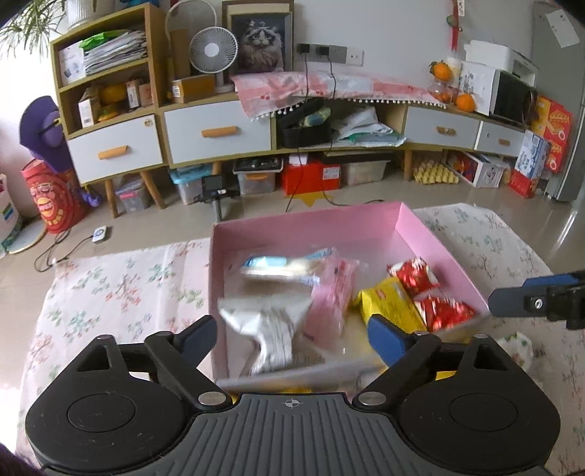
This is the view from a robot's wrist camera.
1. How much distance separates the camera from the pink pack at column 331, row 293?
24.4 cm
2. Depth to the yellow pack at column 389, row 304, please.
23.7 cm
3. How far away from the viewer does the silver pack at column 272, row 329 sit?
19.3 cm
